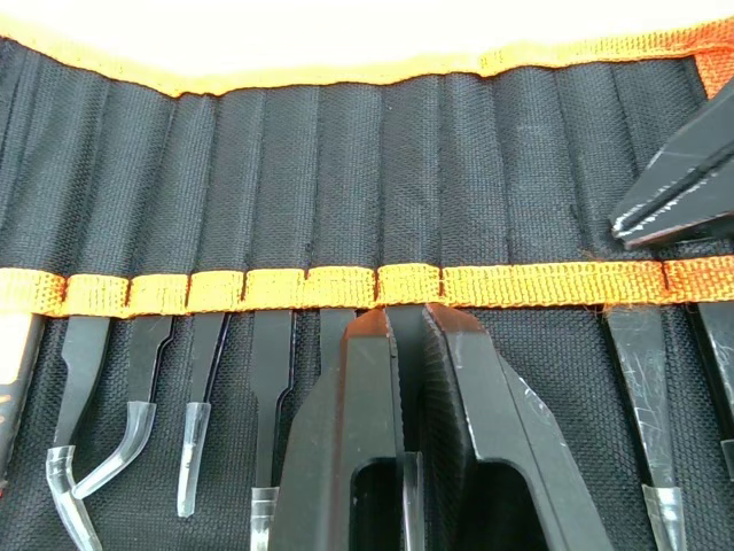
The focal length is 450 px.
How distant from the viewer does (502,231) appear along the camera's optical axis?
0.11m

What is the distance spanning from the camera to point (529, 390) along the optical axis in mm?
68

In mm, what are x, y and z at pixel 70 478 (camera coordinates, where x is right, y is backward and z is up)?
(-64, -96, -44)

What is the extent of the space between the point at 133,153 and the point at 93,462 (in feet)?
0.27

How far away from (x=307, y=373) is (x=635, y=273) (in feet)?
0.25

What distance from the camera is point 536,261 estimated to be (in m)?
0.10

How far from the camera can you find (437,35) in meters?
0.13

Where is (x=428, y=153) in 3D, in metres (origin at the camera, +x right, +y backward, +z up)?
(0.016, -0.120, 0.032)

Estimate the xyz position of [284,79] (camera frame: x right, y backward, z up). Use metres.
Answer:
(-0.024, -0.133, 0.058)

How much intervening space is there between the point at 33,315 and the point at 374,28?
0.390ft

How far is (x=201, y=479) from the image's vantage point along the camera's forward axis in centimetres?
9.6

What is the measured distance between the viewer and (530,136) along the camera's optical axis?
11.9 centimetres

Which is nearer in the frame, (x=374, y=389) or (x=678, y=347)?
(x=374, y=389)

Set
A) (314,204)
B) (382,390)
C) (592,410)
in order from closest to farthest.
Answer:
(382,390)
(592,410)
(314,204)

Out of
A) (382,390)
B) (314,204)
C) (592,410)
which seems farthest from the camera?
(314,204)

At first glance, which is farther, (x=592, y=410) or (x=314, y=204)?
(x=314, y=204)

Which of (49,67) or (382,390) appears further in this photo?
(49,67)

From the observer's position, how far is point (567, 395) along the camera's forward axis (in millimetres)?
94

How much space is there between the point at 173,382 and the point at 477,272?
0.07 meters

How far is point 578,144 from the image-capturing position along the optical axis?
11.7cm

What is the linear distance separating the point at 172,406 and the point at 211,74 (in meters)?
0.10

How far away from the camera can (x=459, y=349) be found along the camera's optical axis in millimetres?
72

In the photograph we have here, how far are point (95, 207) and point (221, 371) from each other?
0.06 meters
